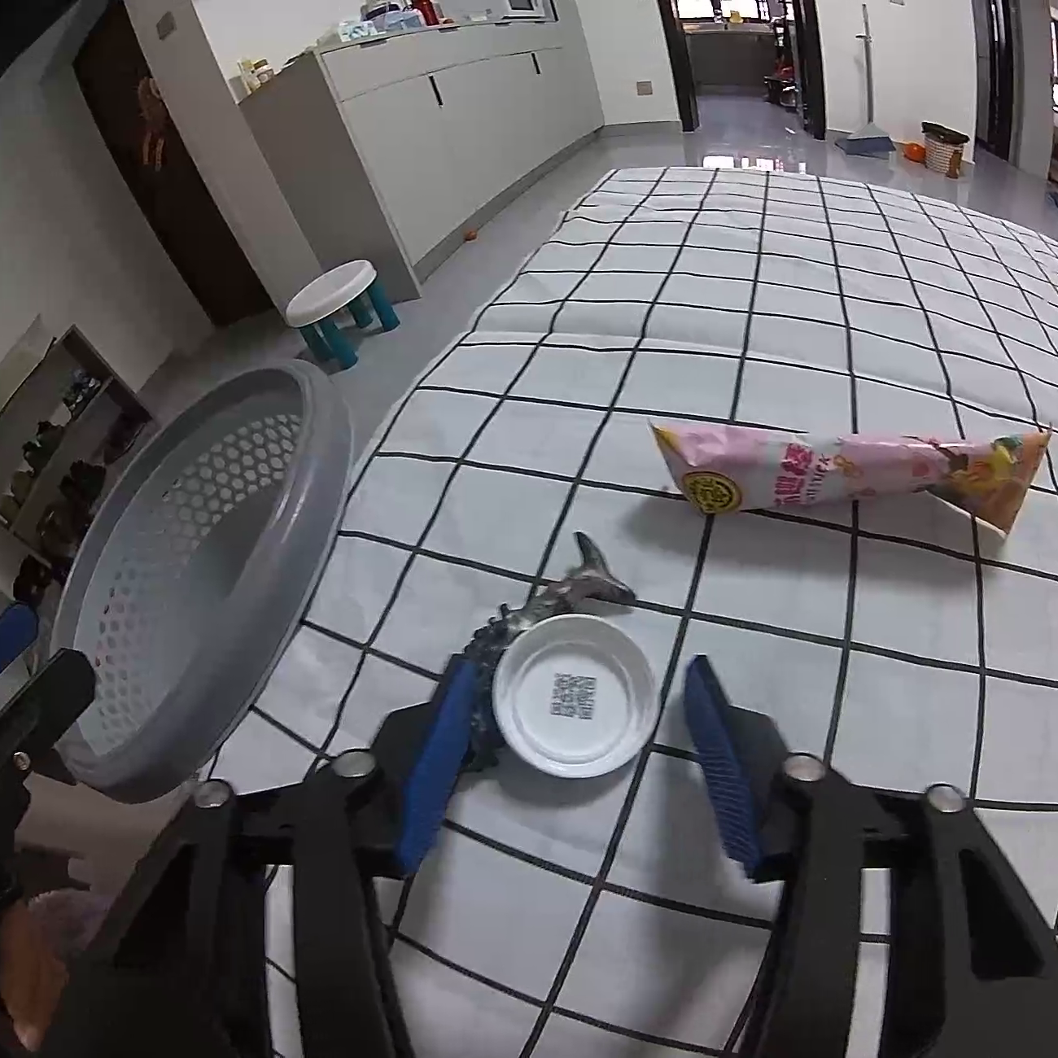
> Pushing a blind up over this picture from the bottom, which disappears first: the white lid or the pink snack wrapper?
The white lid
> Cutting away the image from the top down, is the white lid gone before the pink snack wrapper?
No
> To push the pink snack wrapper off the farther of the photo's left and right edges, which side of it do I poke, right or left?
Right
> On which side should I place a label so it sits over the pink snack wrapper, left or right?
Right
